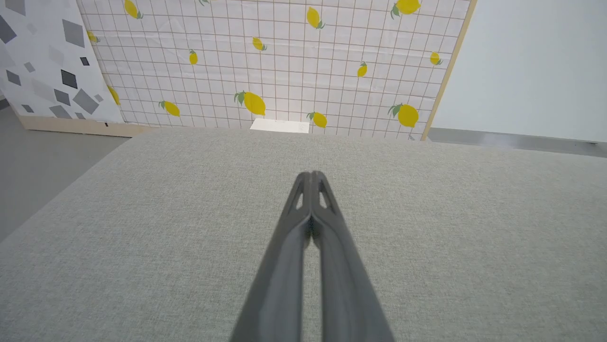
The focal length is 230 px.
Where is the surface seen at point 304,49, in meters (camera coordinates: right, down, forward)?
(0.006, -0.385, 0.780)

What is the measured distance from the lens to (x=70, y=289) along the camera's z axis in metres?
0.177

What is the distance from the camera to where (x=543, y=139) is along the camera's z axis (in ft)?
3.672

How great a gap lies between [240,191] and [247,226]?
55mm

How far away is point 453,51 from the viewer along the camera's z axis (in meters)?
0.756

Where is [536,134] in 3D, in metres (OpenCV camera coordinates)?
(1.172, -0.143, 1.102)

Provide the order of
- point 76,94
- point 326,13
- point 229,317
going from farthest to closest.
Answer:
point 76,94, point 326,13, point 229,317

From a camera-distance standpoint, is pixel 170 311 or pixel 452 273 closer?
pixel 170 311

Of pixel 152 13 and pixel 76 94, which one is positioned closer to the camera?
pixel 152 13

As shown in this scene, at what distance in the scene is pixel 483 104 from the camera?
1.029 meters

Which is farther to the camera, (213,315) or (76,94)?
(76,94)

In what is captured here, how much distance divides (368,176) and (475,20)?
0.956 m

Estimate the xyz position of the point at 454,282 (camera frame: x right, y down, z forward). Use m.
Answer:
(0.127, 0.100, 0.188)

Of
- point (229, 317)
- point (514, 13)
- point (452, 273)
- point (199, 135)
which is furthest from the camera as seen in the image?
point (514, 13)

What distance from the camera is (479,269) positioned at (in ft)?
0.651

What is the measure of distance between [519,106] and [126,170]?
1.459 m

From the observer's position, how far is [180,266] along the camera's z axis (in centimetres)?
19.5

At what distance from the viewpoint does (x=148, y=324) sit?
159 millimetres

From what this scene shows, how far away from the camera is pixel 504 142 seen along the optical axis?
44.99 inches

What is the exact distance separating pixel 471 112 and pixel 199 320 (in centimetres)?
129.1

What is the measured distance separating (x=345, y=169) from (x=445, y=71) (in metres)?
0.732

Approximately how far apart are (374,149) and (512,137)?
1209 millimetres

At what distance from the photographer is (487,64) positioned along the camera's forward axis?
3.041 ft
